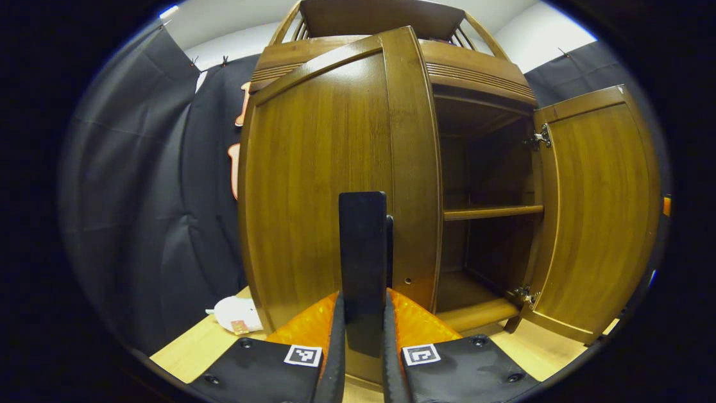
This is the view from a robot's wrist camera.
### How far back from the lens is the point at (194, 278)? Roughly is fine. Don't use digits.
Sixty-five centimetres

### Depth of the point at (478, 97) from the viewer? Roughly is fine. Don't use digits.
Twenty-eight centimetres

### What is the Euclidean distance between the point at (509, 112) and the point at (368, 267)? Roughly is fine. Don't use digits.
Forty-two centimetres

